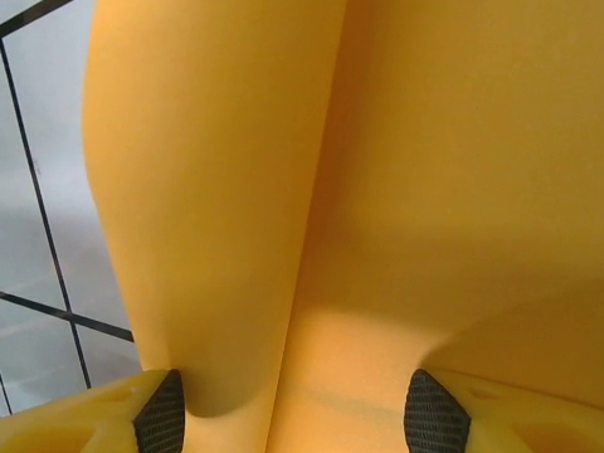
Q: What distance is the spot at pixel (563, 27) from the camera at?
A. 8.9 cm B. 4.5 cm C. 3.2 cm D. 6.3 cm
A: D
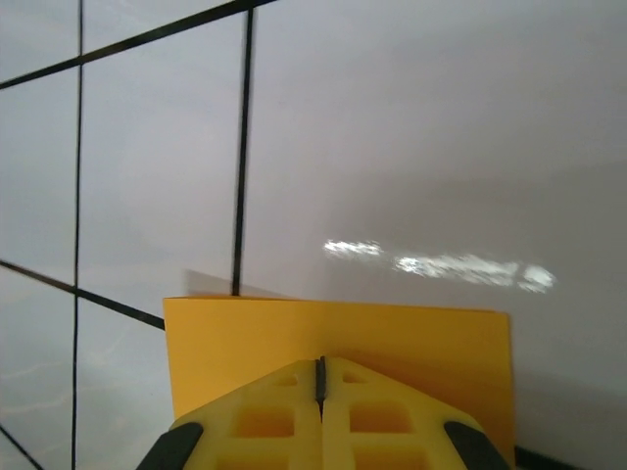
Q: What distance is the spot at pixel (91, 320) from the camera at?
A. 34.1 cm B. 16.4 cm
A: B
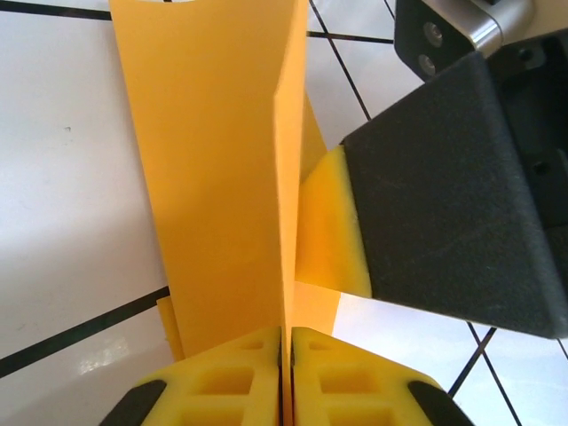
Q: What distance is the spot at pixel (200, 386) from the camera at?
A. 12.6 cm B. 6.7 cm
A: B
